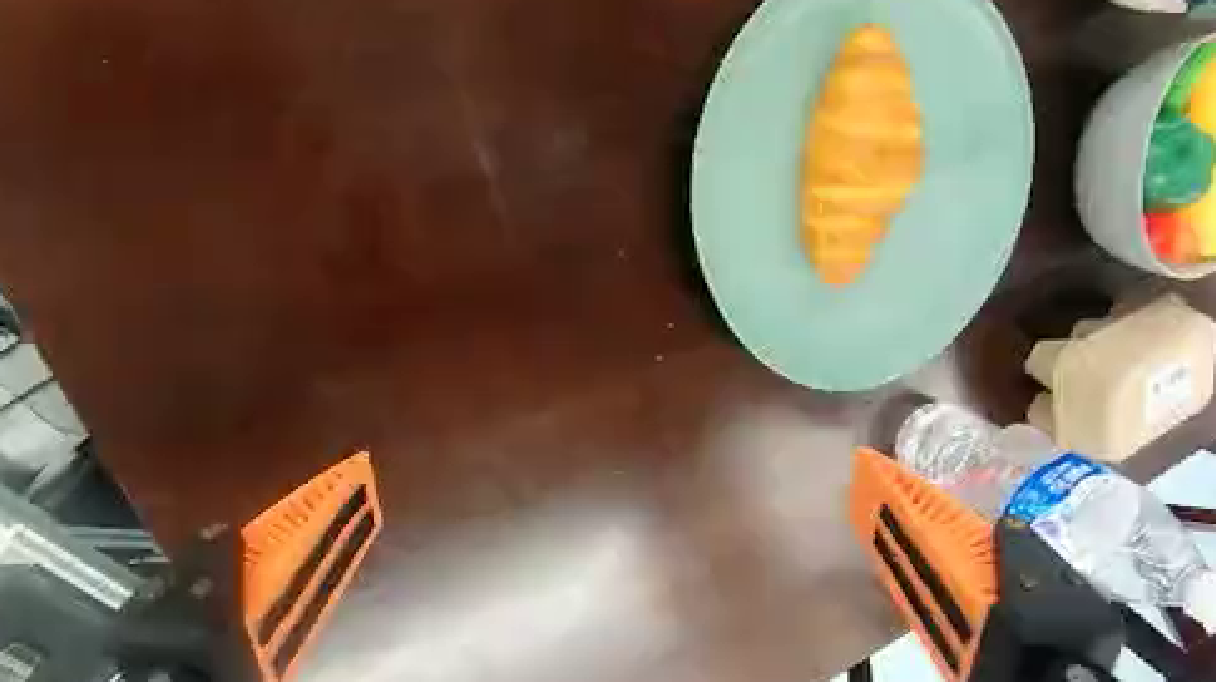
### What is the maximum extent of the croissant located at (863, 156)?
0.142 m

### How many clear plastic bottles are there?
There is one clear plastic bottle.

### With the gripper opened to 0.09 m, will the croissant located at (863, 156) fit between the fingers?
Yes

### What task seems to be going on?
Moving food items on a table

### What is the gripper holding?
Nothing, it's open and empty

